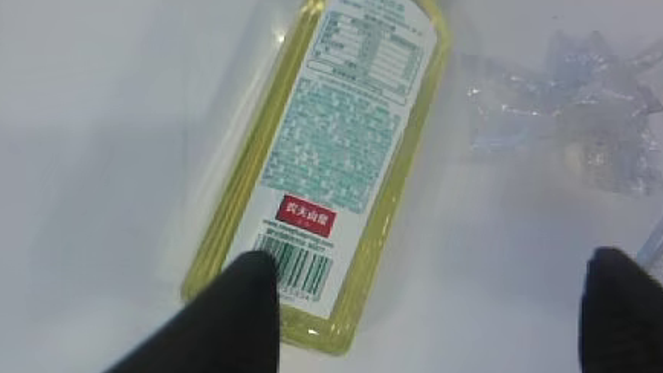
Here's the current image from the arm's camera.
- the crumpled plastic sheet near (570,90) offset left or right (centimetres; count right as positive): 7
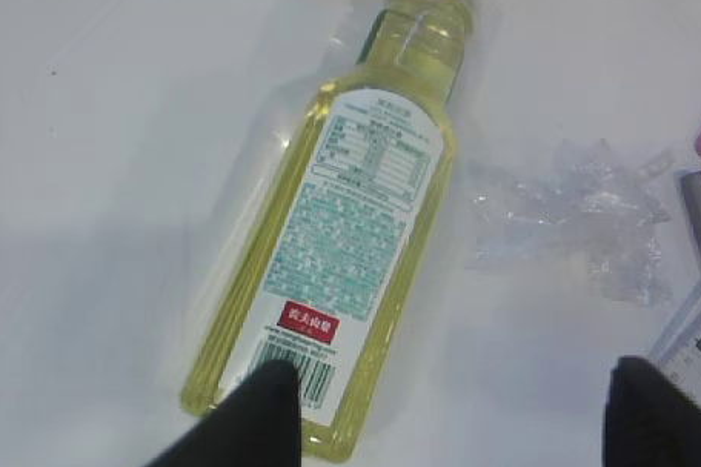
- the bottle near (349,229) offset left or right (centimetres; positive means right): -3
